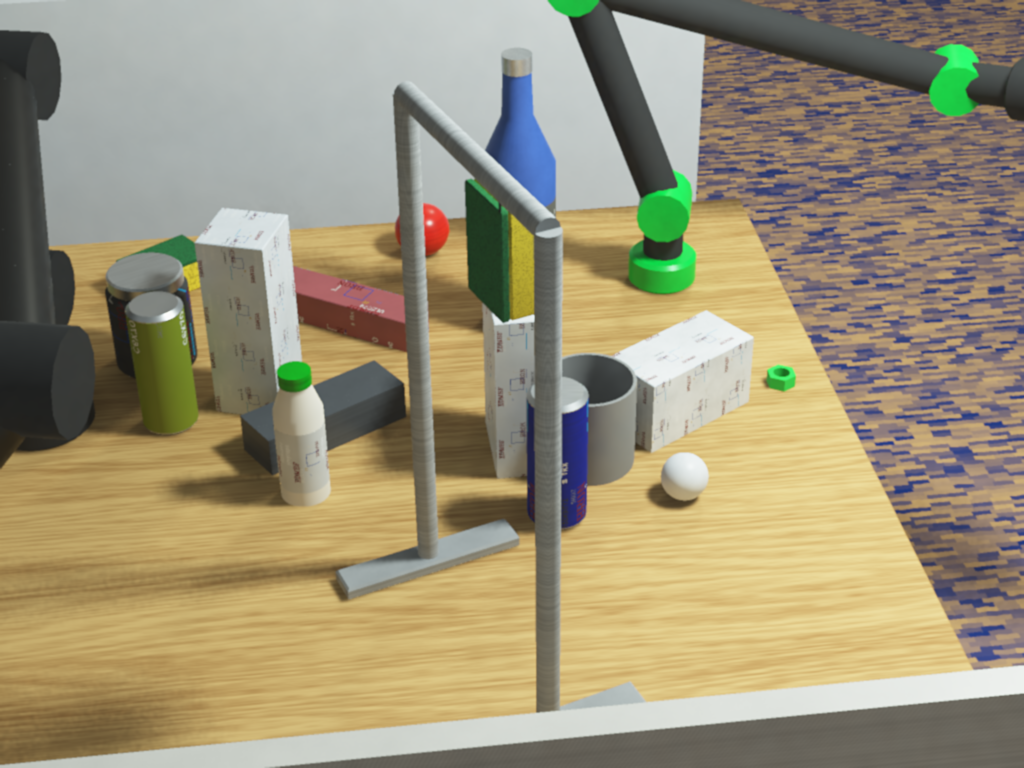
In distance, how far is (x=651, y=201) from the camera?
5.855ft

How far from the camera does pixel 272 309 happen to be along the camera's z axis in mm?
1595

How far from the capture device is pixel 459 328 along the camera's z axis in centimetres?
179.1

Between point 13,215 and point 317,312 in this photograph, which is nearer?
point 13,215

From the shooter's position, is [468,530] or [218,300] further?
[218,300]

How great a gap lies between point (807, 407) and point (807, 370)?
0.215 ft

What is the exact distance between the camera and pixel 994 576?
7.993 feet

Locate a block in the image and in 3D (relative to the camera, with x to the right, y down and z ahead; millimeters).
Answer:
(345, 410), at (-156, 25, 1604)

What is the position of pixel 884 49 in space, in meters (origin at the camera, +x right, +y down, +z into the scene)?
(0.386, -0.346, 1.768)

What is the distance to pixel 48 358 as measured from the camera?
1.126 meters

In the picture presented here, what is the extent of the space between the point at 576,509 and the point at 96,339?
1.924ft

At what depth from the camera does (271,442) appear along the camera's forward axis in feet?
5.129

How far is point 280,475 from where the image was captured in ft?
5.048

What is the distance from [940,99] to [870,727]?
1.037 metres

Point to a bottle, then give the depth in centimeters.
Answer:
[300,437], 150.0 centimeters

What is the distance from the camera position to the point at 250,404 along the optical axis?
165.4 cm

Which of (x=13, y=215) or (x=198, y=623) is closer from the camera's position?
(x=13, y=215)

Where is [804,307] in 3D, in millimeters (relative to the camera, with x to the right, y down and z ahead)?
(522, -137, 3046)

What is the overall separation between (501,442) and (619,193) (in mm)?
825
